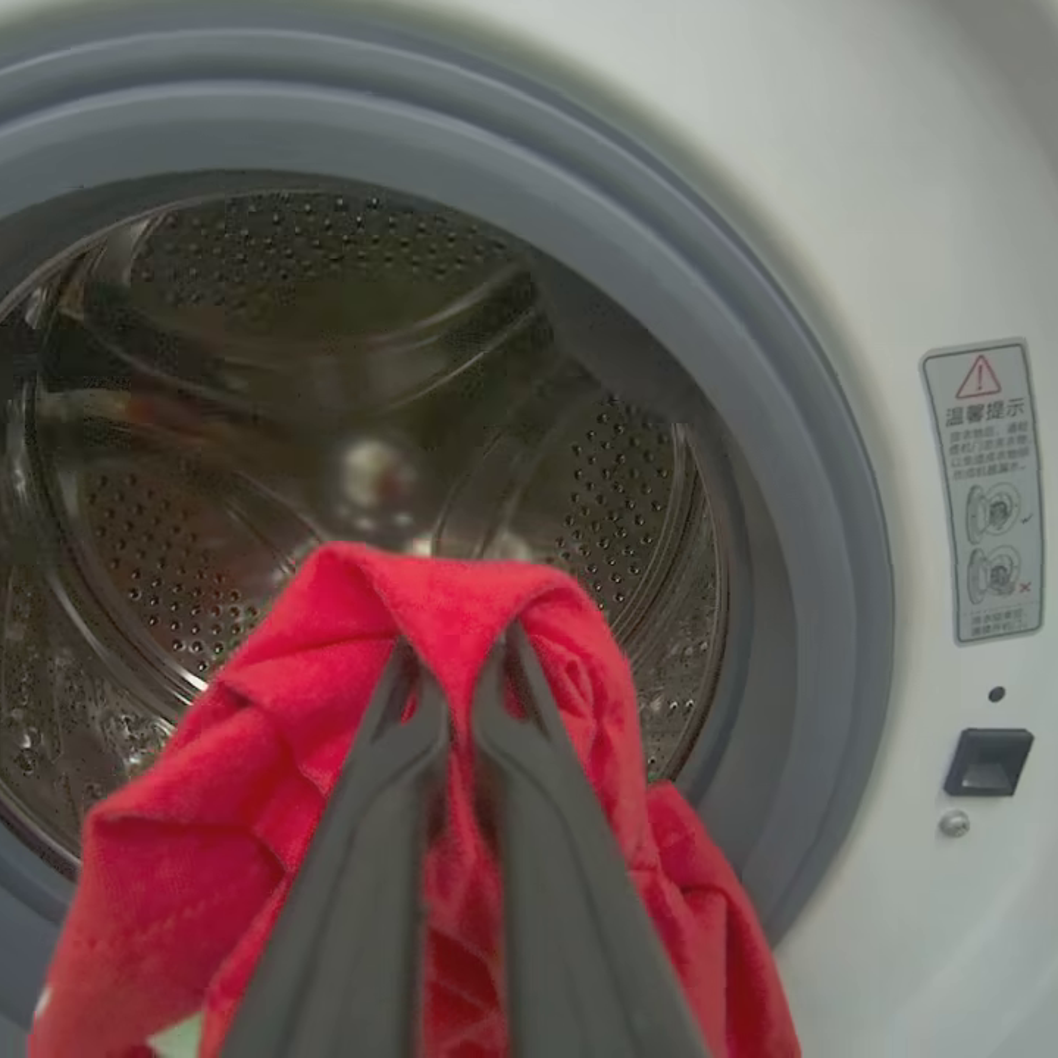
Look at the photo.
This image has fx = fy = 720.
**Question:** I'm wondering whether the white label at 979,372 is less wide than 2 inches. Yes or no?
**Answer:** Yes

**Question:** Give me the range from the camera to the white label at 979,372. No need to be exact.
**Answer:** It's about 0.17 meters away.

